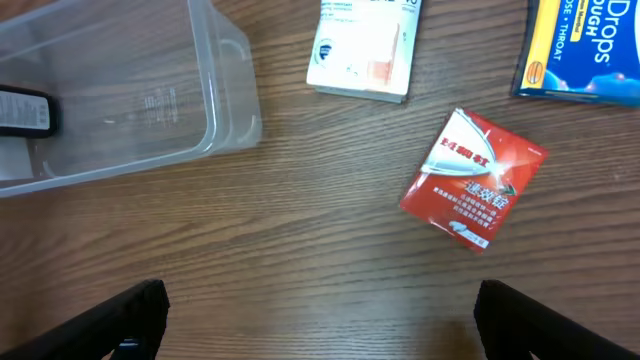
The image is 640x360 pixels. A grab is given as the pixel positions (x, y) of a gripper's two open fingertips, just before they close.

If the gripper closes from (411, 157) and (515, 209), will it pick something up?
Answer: Yes

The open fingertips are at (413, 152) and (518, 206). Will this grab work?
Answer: Yes

